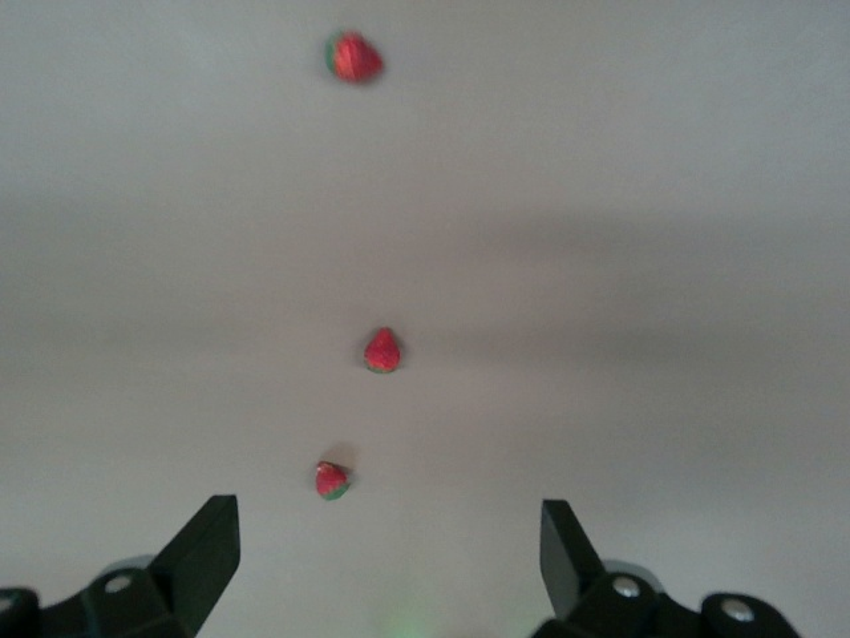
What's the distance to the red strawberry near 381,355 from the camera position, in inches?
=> Around 17.6 inches.
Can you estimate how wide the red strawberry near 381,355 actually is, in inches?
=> About 1.1 inches, judging by the image.
